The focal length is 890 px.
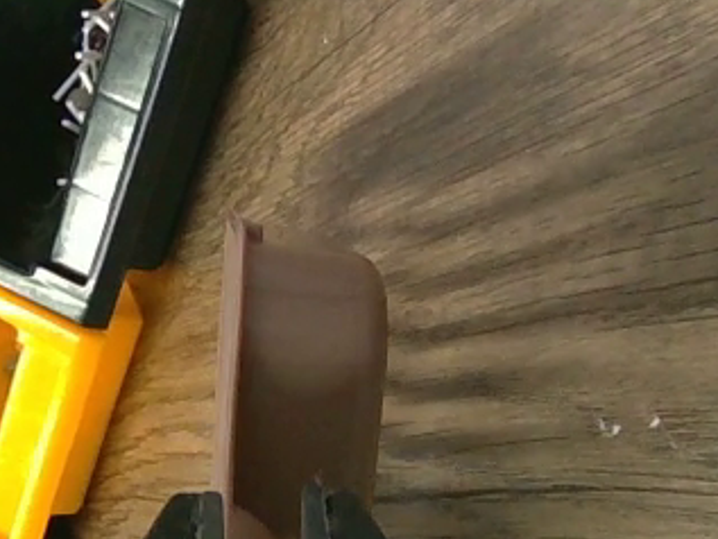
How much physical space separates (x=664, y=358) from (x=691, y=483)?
0.019 m

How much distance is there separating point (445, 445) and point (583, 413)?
0.036 m

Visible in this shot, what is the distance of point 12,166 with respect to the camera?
0.351 meters

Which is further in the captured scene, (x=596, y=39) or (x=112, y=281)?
(x=112, y=281)

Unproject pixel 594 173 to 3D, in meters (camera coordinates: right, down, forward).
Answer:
(0.040, -0.017, 0.157)

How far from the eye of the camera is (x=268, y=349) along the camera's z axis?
0.393 ft

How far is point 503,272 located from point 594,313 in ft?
0.075

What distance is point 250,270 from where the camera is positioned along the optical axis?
0.403 ft

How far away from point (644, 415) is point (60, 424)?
219 mm

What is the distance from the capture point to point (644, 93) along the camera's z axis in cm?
15.0

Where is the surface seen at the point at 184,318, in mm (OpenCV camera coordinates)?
(-59, 16, 295)

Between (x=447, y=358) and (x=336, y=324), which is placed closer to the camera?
(x=336, y=324)

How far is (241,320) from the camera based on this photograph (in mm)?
120

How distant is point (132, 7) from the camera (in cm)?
24.3

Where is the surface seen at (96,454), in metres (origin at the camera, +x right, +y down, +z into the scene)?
(-0.101, 0.071, 0.332)

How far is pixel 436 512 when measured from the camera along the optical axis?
0.183m

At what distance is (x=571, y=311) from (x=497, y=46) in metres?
0.056

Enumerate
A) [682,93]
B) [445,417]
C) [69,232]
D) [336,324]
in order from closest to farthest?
1. [336,324]
2. [682,93]
3. [445,417]
4. [69,232]

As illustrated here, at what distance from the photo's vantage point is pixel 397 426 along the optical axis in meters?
0.196

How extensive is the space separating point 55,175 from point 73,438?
0.120 m

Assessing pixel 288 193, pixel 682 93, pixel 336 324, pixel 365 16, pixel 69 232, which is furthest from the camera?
pixel 69 232

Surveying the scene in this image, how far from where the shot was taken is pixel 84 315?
0.278 meters

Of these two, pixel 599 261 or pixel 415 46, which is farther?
pixel 415 46
